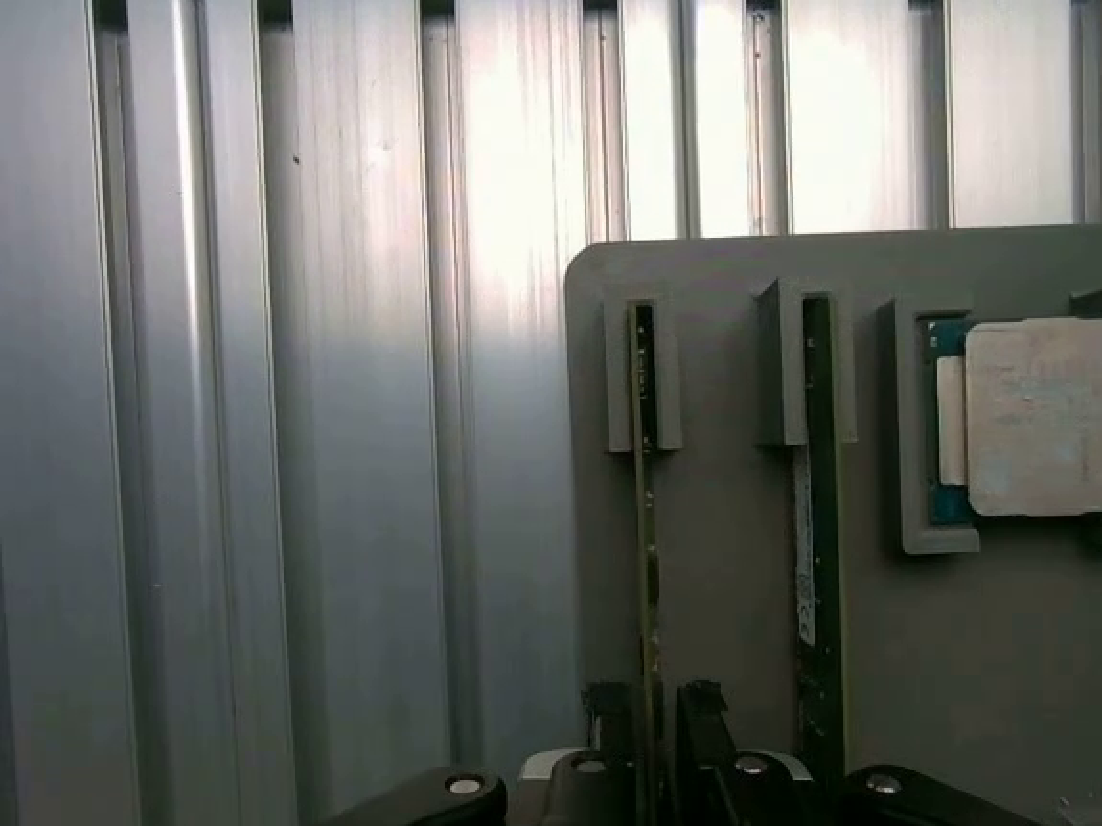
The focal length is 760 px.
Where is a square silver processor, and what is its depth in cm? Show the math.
Position in the image: (1058, 388)
Endpoints: (1057, 318), (1062, 514)
Size in pixels = √((1062 - 1057)² + (514 - 318)²) = 196 px
Physical size ≈ 4.3 cm
Distance = focal length × physical size / size in pixels = 760 × 4.3 / 196 = 16.7 cm
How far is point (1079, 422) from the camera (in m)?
0.164
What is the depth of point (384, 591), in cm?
18.6
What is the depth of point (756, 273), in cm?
17.7
